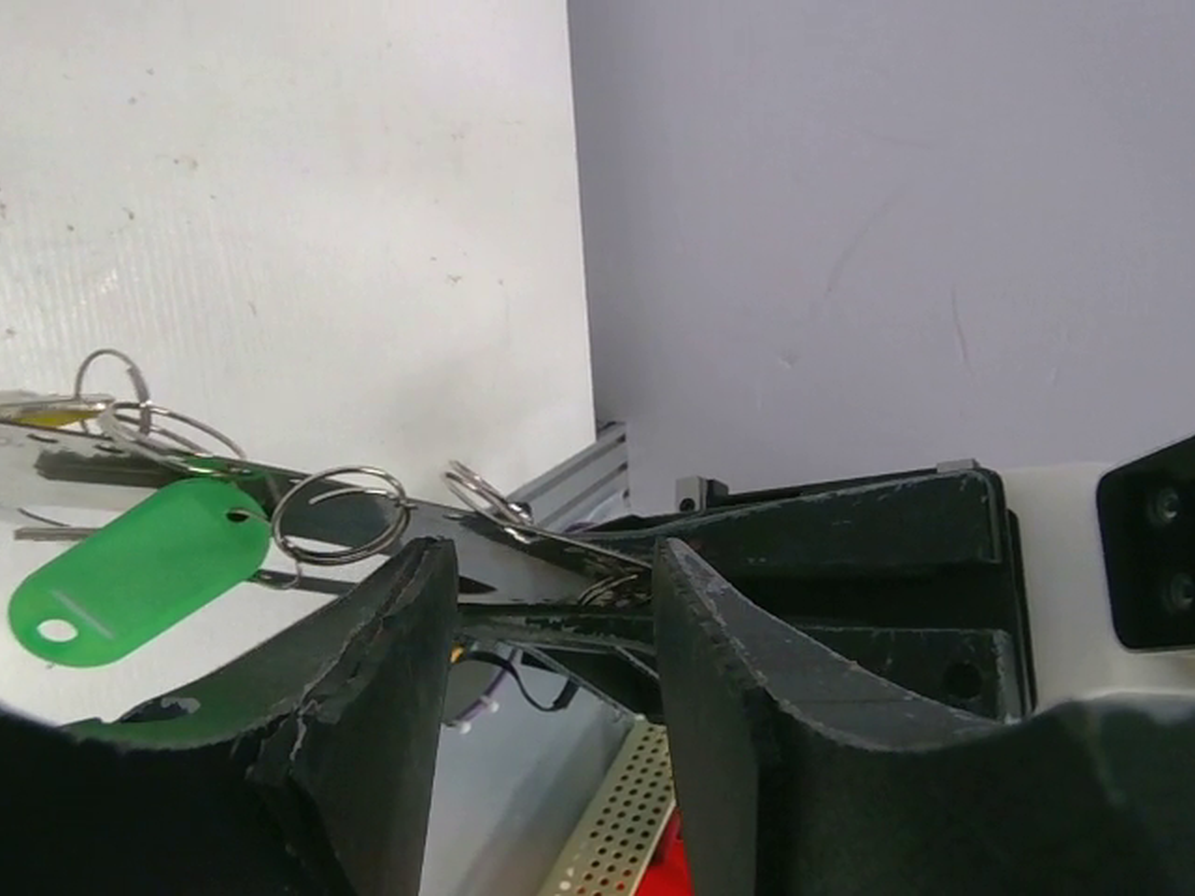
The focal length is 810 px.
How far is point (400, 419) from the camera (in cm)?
51.6
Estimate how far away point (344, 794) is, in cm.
7.6
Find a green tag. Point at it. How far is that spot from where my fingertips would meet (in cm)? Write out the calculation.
Where the fingertips would meet: pixel (552, 556), depth ~ 14.9 cm
Green tag: pixel (183, 546), depth ~ 13.9 cm
Forward = object depth - fingertip depth = 13.9 - 14.9 = -1.0 cm
Right of the fingertips ~ -6.3 cm
Down from the fingertips ~ -0.3 cm
Total distance = sqrt(forward**2 + right**2 + down**2) = sqrt((-1.0)**2 + (-6.3)**2 + (-0.3)**2) = 6.4 cm
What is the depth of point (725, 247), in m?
0.719
